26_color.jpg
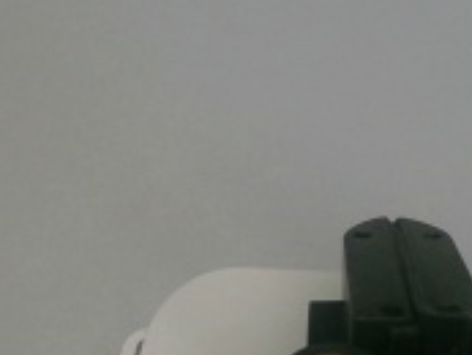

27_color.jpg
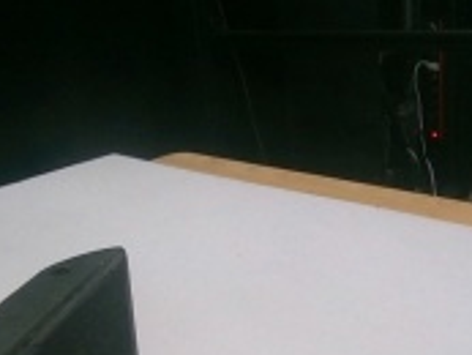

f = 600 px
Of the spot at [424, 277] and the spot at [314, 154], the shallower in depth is the spot at [424, 277].
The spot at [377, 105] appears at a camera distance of 1735 mm.
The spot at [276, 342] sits 336 mm from the camera.
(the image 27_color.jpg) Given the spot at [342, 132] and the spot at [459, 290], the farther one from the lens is the spot at [342, 132].
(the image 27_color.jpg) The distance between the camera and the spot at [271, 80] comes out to 1644 mm.
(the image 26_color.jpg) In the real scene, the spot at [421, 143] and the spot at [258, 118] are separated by 52 mm, point to point.
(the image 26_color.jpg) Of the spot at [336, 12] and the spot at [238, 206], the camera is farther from the spot at [336, 12].
